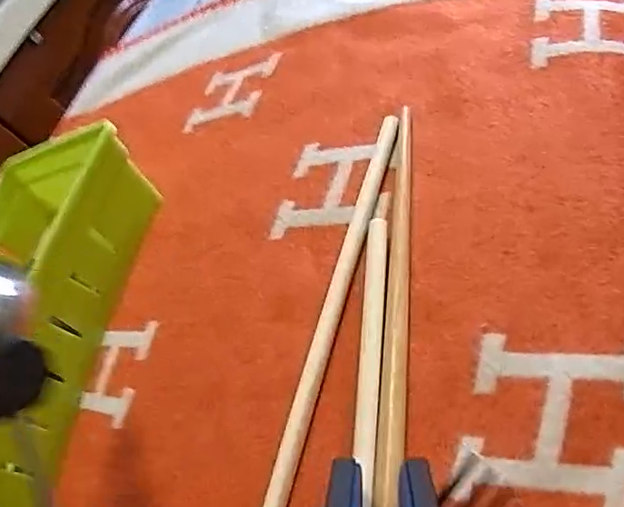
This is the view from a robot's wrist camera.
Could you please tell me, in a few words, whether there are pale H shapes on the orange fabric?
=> Yes, there are several.
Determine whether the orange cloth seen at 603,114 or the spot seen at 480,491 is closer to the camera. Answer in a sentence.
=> Of the orange cloth seen at 603,114 and the spot seen at 480,491, the one in front from the camera's view is the spot seen at 480,491.
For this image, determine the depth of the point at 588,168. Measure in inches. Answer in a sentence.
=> The point at 588,168 sits 6.0 inches from the camera.
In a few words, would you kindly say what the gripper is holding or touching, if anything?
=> Possibly wooden sticks between its jaws; grip unclear
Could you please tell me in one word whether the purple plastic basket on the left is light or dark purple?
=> Green
